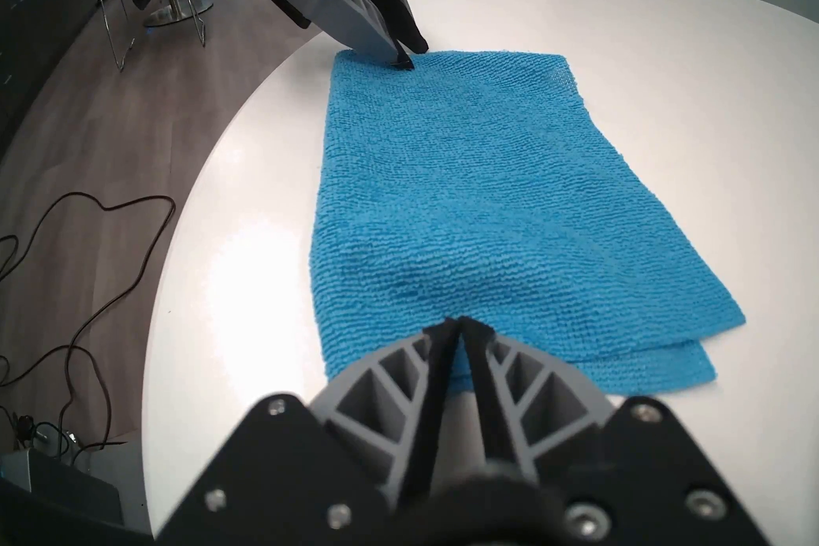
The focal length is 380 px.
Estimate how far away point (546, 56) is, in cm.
25.8
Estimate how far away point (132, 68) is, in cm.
196.6
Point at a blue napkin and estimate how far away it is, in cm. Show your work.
Position in the image: (474, 193)
Edges: (317, 209), (679, 229)
Span in the image = √((679 − 317)² + (229 − 209)²) = 363 px
Physical span ≈ 15.2 cm
Depth = focal length × physical span ÷ span in the image = 380 × 15.2 ÷ 363 = 15.9 cm
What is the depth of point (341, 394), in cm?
8.1
